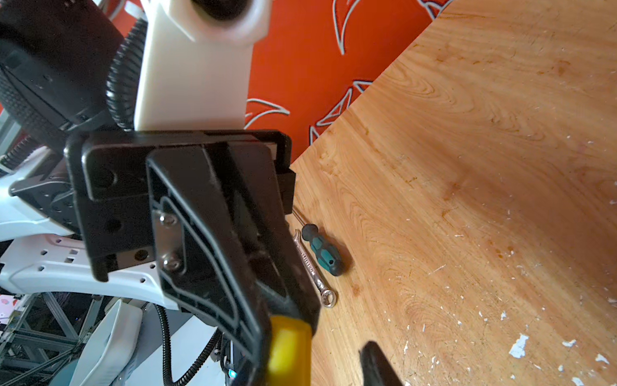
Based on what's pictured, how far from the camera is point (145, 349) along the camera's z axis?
0.662 metres

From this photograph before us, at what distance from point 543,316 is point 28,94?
0.387 m

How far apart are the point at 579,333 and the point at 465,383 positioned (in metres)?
0.096

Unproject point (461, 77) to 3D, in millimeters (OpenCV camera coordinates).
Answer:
(236, -165, 422)

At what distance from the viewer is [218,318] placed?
10.1cm

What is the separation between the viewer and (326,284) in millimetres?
396

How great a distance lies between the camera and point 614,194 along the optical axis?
23.4cm

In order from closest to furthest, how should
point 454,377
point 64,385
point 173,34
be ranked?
point 173,34 < point 454,377 < point 64,385

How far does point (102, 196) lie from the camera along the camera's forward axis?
0.353 feet

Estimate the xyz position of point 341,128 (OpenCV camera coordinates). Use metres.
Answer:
(0.070, -0.125, 0.576)

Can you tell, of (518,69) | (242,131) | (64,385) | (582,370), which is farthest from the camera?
(64,385)

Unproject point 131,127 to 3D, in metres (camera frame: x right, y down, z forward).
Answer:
(-0.083, -0.028, 0.133)

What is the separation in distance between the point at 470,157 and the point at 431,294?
0.555 feet

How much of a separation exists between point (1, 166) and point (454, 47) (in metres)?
0.586

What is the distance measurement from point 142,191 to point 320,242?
12.36 inches

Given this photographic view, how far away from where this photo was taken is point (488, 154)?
329 millimetres

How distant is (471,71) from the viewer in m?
0.415

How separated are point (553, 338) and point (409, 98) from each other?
37.3 centimetres

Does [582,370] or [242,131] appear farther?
[582,370]

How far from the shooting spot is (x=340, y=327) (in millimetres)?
346

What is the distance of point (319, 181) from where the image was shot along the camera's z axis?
0.536 metres

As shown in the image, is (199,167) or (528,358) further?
(528,358)

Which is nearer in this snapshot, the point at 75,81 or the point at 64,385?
the point at 75,81
